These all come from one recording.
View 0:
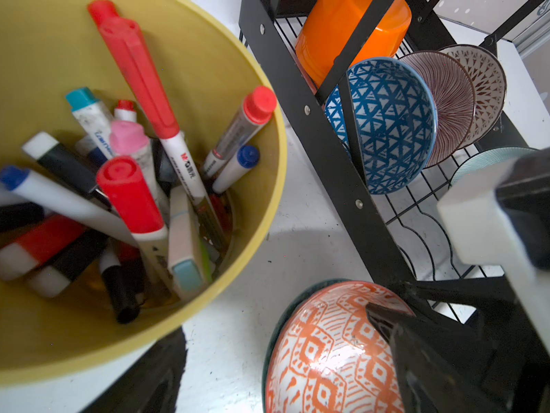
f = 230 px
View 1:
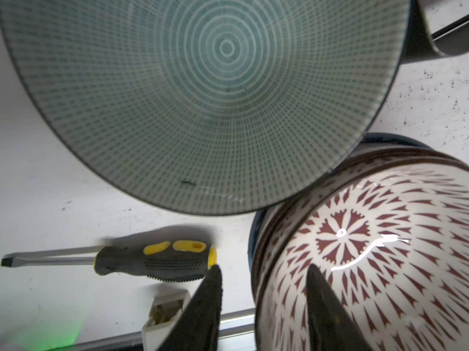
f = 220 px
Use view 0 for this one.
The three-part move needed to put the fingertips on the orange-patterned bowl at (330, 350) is 3 cm right, 7 cm down and 4 cm forward.
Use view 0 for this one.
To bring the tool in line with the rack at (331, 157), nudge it right.
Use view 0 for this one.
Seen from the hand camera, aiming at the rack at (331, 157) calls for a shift up.
